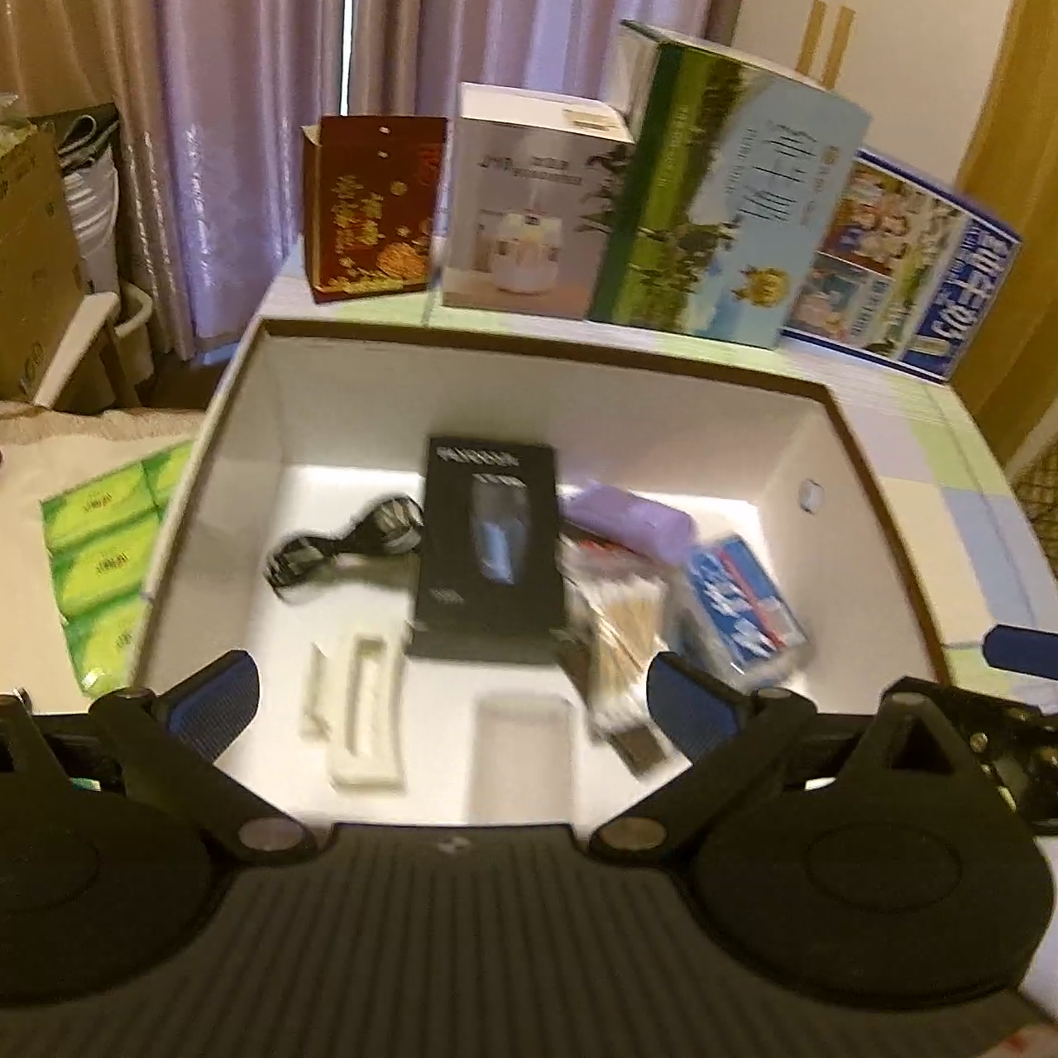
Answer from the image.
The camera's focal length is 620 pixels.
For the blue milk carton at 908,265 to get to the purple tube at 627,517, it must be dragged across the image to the left.
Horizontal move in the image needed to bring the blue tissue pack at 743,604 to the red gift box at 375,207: left.
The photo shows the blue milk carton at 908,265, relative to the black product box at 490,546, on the right.
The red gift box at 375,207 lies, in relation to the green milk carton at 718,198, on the left side of it in the image.
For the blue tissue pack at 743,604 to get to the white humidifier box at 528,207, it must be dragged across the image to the left.
